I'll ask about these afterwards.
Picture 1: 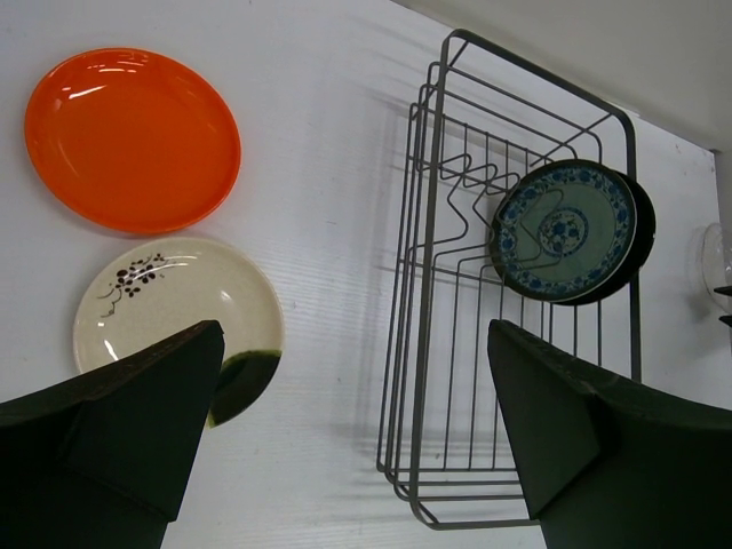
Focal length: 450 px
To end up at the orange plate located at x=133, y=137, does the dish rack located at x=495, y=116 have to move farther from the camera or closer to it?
closer
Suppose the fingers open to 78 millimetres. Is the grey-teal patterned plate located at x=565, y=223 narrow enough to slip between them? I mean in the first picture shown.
no
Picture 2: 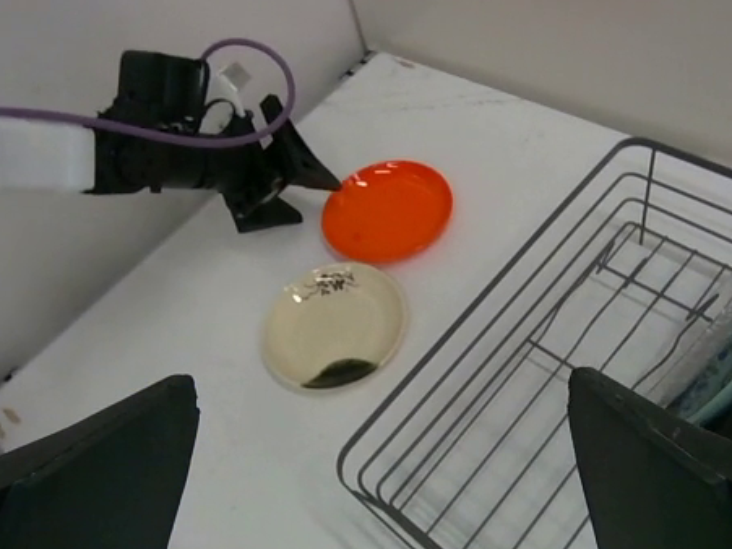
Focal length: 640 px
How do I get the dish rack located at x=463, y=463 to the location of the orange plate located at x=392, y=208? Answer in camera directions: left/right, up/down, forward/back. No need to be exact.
left: 65 millimetres, then up: 247 millimetres, then forward: 181 millimetres
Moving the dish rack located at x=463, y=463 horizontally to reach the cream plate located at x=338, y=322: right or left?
left
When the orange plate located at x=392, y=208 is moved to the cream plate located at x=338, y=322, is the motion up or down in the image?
down
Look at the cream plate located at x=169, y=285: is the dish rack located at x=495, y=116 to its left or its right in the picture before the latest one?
right
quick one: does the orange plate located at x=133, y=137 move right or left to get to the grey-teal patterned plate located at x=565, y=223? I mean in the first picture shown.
right
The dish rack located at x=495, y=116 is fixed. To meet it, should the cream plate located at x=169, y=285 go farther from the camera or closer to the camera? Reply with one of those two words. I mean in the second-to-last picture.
farther
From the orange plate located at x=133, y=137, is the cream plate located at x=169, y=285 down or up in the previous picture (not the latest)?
down
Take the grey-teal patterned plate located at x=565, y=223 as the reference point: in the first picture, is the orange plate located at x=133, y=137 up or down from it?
up
